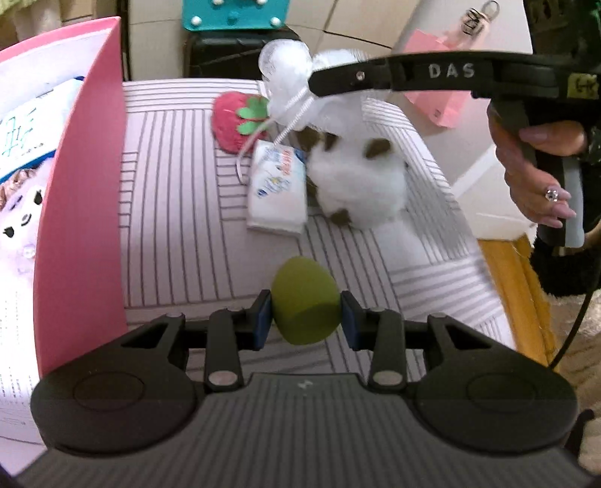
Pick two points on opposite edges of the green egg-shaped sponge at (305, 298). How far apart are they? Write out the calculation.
True size ≈ 4.6 cm
Endpoints: (301, 256), (311, 343)
Size in pixels = √((311 - 301)² + (343 - 256)²) = 88 px
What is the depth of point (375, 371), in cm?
6.3
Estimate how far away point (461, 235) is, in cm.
28.6
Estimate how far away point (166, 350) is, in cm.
6.8
